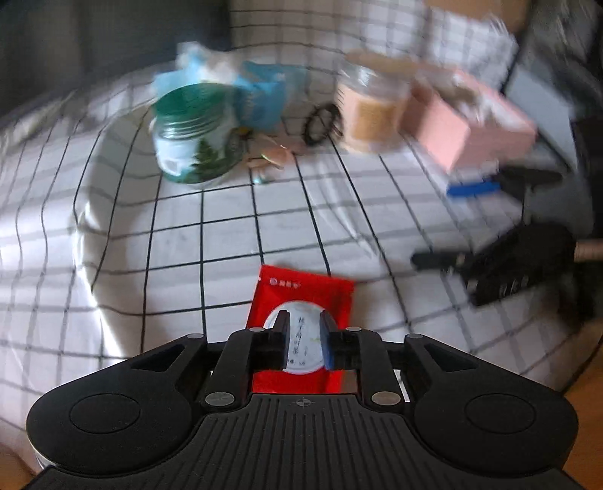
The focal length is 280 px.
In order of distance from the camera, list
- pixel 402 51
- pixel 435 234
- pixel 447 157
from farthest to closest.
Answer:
1. pixel 402 51
2. pixel 447 157
3. pixel 435 234

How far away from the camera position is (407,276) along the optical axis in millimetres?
204

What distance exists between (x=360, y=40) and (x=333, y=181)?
0.985ft

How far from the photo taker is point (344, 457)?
0.138 ft

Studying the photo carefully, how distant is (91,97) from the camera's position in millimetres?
293

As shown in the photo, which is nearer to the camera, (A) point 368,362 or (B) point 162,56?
(A) point 368,362

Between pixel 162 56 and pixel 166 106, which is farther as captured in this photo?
pixel 162 56

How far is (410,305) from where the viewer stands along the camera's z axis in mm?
191

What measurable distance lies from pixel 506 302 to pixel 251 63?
12.69 inches

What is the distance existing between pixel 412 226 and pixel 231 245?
0.505 feet

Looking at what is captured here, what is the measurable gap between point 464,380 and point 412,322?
5.06 inches

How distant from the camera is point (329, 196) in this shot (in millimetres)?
246

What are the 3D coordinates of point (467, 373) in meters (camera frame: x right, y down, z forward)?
(0.046, 0.035, 0.063)

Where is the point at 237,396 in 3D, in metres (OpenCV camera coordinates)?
(-0.016, 0.036, 0.060)

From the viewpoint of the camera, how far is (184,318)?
0.583 ft

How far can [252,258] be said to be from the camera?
208mm

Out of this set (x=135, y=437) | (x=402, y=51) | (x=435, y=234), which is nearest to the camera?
(x=135, y=437)

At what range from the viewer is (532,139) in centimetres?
27.8

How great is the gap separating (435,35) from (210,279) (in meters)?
0.548

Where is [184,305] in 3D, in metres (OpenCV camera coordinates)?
(-0.085, 0.039, 0.183)

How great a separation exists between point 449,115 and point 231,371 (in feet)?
1.018

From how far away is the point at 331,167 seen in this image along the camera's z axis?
26.8 cm
